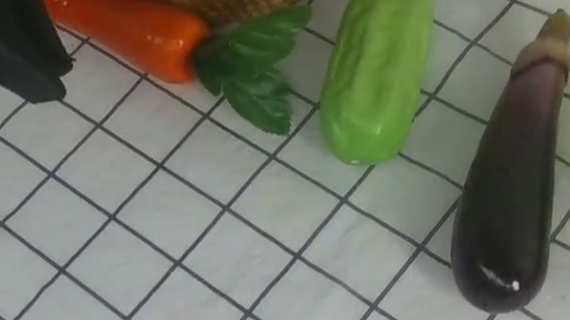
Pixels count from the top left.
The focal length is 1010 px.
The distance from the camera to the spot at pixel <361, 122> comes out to 50.9cm.
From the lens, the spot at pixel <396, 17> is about 53.5cm away.
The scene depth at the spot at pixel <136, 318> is 50.5cm.
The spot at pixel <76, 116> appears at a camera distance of 58.2cm.
